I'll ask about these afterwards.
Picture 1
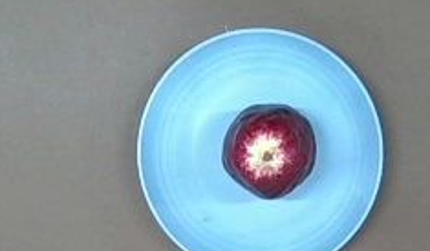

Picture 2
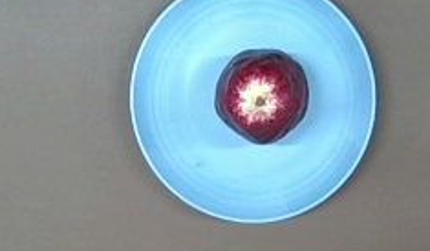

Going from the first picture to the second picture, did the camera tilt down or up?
down
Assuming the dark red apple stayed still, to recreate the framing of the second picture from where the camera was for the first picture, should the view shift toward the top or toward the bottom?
toward the bottom
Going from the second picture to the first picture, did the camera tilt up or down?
up
